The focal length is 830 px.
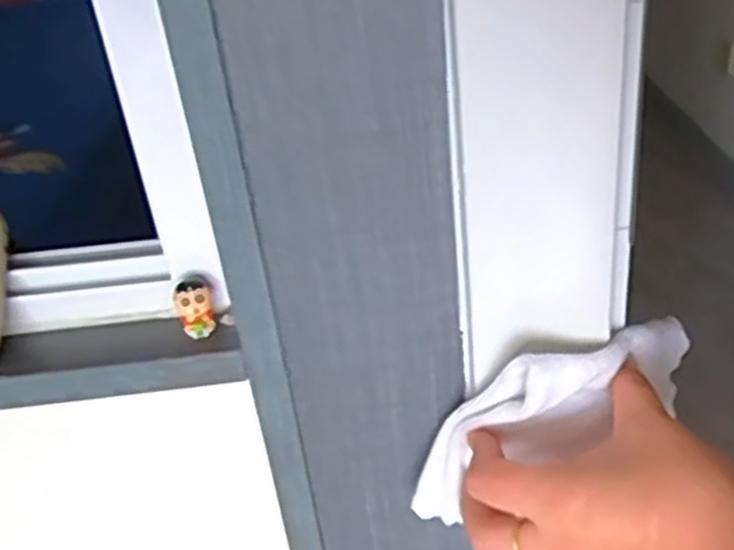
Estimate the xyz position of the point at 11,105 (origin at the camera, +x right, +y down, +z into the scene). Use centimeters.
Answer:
(-56.0, -27.0, 136.4)

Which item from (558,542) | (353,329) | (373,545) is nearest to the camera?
(558,542)

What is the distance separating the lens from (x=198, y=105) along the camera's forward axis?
0.304m

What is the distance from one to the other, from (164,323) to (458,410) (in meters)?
0.141

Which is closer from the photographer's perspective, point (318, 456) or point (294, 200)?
point (294, 200)

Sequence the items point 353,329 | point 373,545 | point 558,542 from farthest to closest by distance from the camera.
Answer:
point 373,545 > point 353,329 > point 558,542

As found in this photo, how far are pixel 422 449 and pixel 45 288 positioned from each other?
7.45 inches

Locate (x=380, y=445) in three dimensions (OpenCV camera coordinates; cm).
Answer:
(0.8, 8.2, 39.7)

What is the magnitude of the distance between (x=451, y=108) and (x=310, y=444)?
0.175 m

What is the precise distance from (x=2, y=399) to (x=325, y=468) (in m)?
0.146

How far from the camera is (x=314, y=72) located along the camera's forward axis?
30.1cm

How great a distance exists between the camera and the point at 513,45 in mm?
296

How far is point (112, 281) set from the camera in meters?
0.388

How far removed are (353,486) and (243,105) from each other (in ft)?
0.655

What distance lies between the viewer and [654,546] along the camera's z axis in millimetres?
298

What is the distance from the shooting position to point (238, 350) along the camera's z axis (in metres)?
0.364

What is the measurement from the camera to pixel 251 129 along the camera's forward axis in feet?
1.018

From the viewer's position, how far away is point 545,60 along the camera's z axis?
299 mm

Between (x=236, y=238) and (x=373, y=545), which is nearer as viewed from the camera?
(x=236, y=238)

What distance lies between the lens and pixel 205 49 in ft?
0.960

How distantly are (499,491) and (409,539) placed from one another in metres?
0.114

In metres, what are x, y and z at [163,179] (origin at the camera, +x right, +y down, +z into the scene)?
(-0.086, -0.041, 0.360)
